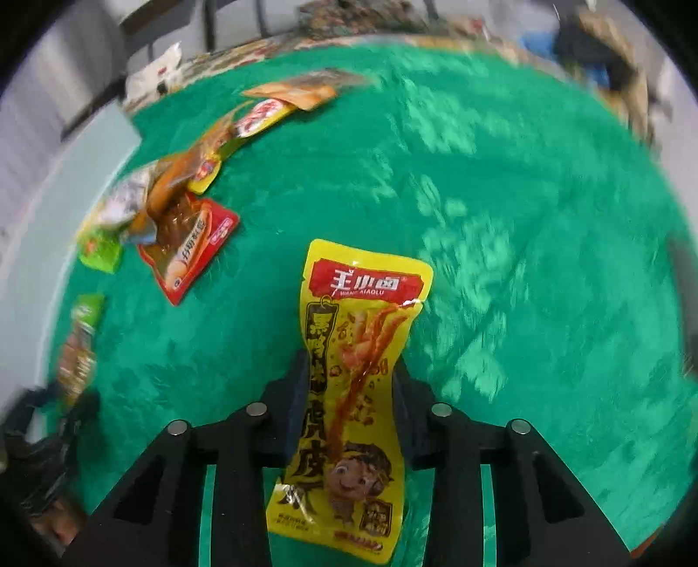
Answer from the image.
- the surface at <403, 427> depth (from camera) (centimetres): 8
- range to the surface at <490, 133> (centimetres): 20
- measured depth of the surface at <183, 401> (centimetres): 14
- the surface at <522, 359> depth value (centimetres): 12
